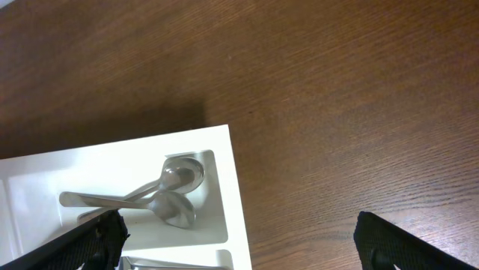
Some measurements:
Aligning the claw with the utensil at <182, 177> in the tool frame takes 6 centimeters left and 9 centimeters down.
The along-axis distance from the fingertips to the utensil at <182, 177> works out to 16 centimeters.
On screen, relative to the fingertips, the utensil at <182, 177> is higher.
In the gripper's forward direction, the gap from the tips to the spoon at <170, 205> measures 14 centimeters.
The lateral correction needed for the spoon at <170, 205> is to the left.
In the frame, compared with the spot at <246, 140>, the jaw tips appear lower.
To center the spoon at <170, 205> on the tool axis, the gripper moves 8 centimeters left and 12 centimeters down.
